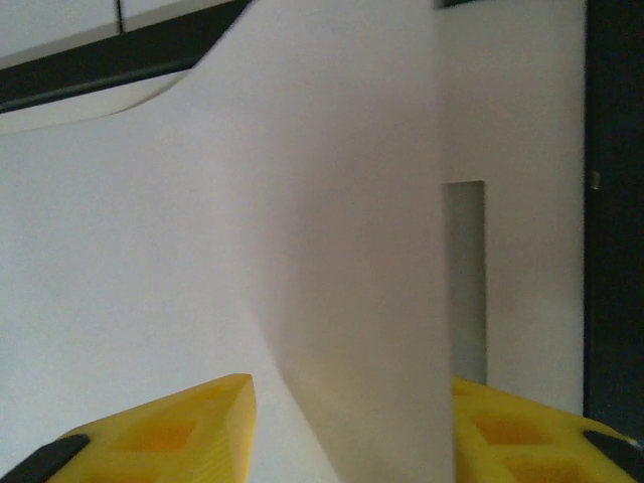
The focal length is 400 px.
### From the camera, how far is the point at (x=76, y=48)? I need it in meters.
0.172

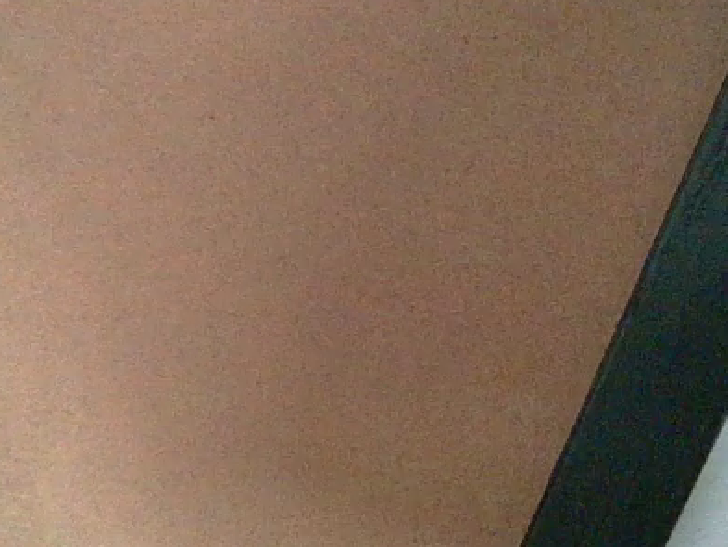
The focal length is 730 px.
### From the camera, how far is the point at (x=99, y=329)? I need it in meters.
0.140

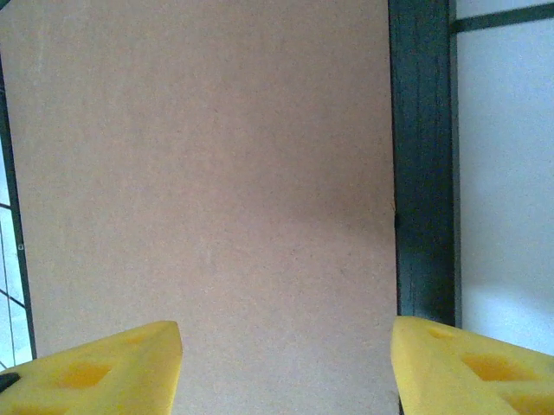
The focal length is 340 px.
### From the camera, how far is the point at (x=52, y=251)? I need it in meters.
0.278

